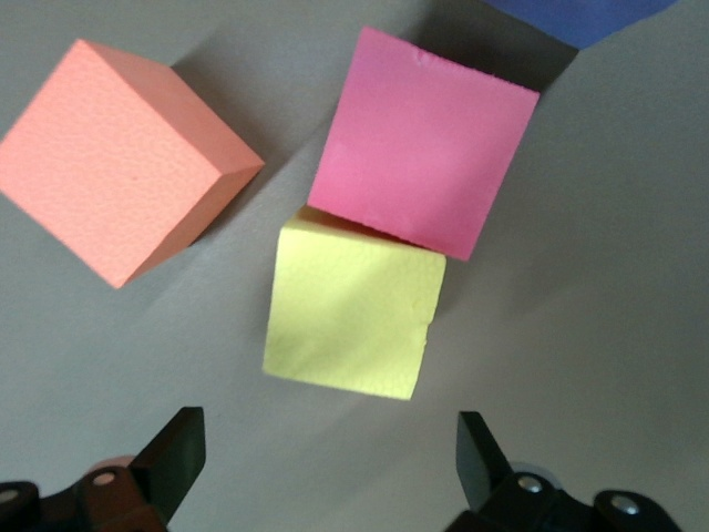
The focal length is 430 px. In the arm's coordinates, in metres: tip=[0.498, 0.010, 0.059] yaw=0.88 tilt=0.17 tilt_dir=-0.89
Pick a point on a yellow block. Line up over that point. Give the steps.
Yellow block: pixel (356, 290)
Spot straight below the gripper: (342, 355)
Error right in the picture ≈ 0.010 m
Error up in the picture ≈ 0.056 m
Picture right, in the arm's axes = (cos(yaw), sin(yaw)) = (cos(0.88), sin(0.88)) = (0.637, 0.771)
Picture up, in the arm's axes = (-sin(yaw), cos(yaw)) = (-0.771, 0.637)
Move = error right × picture right + error up × picture up = 0.010 × (0.637, 0.771) + 0.056 × (-0.771, 0.637) = (-0.037, 0.043) m
New position = tip + move = (0.498, 0.010) + (-0.037, 0.043) = (0.461, 0.053) m
Distance to move = √((-0.037)² + 0.043²) = 0.057 m
Lined up before the move (within 0.02 m)? 0.057 ≥ 0.02, so no
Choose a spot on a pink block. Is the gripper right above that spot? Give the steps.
Pink block: pixel (427, 132)
Spot straight below the gripper: (342, 355)
Error right in the picture ≈ 0.034 m
Error up in the picture ≈ 0.109 m
Picture right, in the arm's axes = (cos(yaw), sin(yaw)) = (cos(0.88), sin(0.88)) = (0.637, 0.771)
Picture up, in the arm's axes = (-sin(yaw), cos(yaw)) = (-0.771, 0.637)
Move = error right × picture right + error up × picture up = 0.034 × (0.637, 0.771) + 0.109 × (-0.771, 0.637) = (-0.062, 0.096) m
New position = tip + move = (0.498, 0.010) + (-0.062, 0.096) = (0.436, 0.106) m
Distance to move = √((-0.062)² + 0.096²) = 0.114 m
Lined up (within 0.02 m)? 0.114 ≥ 0.02, so no
